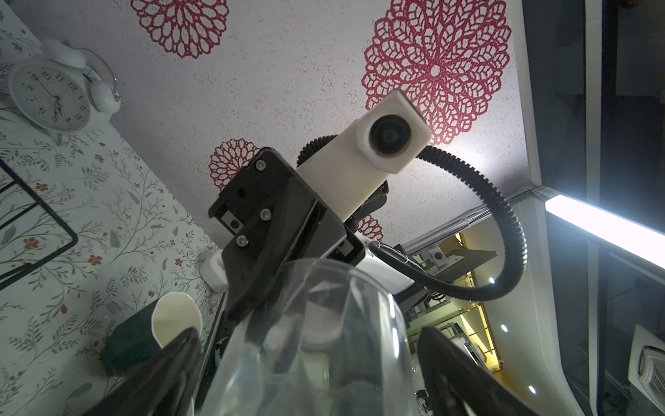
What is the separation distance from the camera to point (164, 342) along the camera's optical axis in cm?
34.8

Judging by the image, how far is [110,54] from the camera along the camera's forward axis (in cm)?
54.0

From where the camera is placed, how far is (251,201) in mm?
161

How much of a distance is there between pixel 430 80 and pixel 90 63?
710 mm

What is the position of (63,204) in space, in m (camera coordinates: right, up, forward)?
(-0.397, 0.002, 0.372)

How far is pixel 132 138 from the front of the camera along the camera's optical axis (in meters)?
0.62

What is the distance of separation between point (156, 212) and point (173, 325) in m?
0.28

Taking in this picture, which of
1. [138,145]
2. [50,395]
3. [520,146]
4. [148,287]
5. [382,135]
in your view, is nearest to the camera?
[382,135]

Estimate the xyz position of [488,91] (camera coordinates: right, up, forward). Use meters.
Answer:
(0.477, 0.290, 0.630)

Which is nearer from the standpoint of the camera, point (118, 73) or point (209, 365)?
point (209, 365)

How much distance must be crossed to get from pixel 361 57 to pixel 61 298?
70.4 centimetres

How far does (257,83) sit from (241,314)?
60.6cm

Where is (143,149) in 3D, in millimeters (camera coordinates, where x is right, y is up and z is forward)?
(-455, 142, 629)

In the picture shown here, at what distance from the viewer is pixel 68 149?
0.42 m

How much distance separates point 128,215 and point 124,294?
153 mm

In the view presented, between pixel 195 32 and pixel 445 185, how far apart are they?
78.5 centimetres

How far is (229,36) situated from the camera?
541 mm

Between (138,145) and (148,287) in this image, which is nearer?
(148,287)

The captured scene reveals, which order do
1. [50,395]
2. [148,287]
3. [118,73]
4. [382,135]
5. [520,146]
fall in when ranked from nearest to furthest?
[382,135]
[50,395]
[148,287]
[118,73]
[520,146]

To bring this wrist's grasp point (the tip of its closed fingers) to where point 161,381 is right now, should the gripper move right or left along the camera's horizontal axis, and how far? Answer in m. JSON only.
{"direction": "left", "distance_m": 0.046}

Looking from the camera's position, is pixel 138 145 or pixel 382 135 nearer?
pixel 382 135

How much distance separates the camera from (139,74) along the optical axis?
1.839 ft

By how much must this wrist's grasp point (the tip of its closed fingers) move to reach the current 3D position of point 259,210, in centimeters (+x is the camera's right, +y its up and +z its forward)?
(-3.3, 4.8, 5.4)

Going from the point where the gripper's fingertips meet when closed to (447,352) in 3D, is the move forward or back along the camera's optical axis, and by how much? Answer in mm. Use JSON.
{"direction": "back", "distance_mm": 22}

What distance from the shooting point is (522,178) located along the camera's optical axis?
74.8 cm

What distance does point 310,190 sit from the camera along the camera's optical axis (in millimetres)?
149

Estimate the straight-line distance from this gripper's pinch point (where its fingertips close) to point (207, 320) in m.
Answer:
0.52
